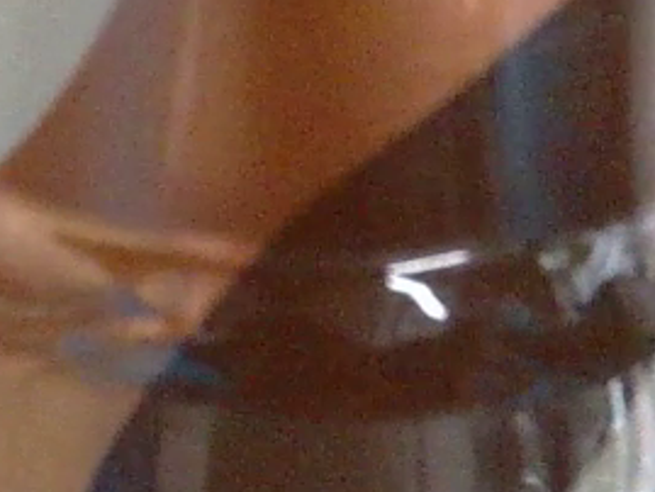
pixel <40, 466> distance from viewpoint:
6.3 centimeters
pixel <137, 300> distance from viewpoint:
6.7 centimeters
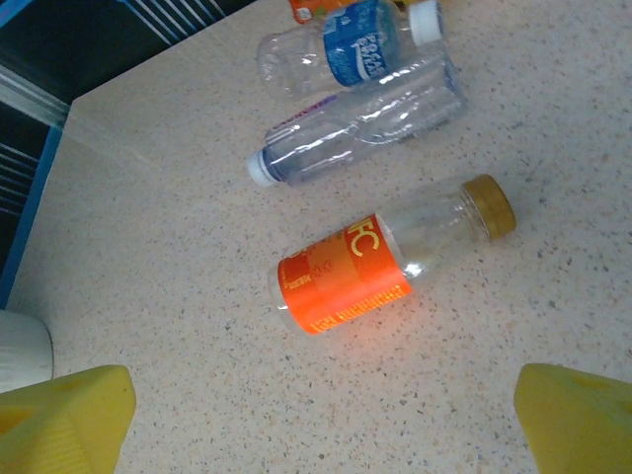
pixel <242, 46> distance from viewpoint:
48.2 centimeters
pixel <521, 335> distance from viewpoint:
23.1 centimeters
